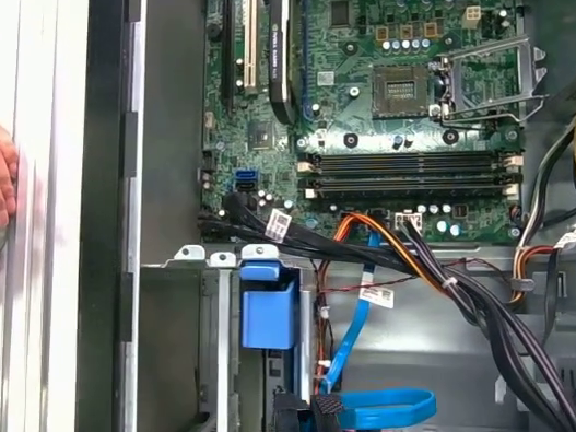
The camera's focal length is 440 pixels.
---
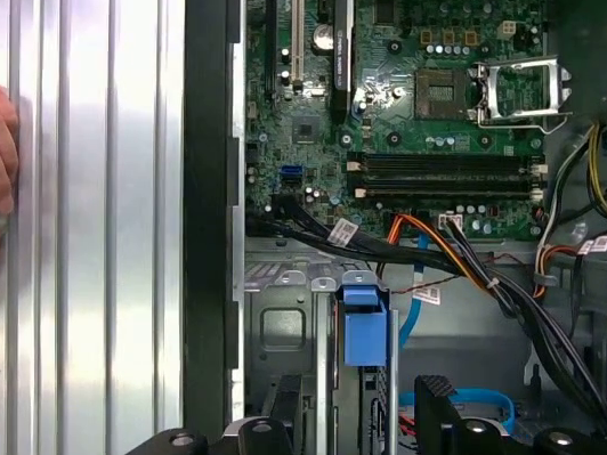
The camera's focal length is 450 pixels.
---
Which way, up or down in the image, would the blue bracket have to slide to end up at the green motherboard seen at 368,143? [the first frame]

Up.

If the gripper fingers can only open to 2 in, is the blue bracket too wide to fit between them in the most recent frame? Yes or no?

No.

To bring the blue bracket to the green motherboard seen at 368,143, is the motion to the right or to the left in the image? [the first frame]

Right.

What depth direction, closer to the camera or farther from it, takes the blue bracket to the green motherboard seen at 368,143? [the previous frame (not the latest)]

Farther.

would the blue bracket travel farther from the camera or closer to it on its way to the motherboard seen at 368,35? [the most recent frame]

Farther.

